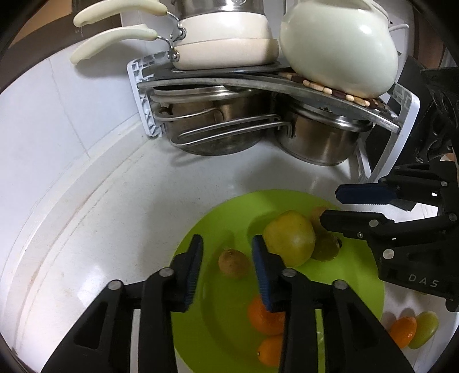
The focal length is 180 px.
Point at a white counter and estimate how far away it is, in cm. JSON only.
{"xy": [86, 223], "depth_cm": 20.3}
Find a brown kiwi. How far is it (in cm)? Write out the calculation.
Pixel: (234, 262)
Edges: (223, 274), (244, 253)
Size in pixels = √((244 − 223)² + (274 − 253)²) = 30 px
True size ≈ 2.6 cm
Distance from the camera = focal length × true size ÷ size in pixels = 180 × 2.6 ÷ 30 = 15.6 cm
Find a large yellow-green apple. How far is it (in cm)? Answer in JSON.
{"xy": [290, 241], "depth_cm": 13.4}
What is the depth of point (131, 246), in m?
0.18
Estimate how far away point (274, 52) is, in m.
0.18
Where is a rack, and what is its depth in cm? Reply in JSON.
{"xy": [287, 83], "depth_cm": 16.0}
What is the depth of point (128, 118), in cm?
27.8
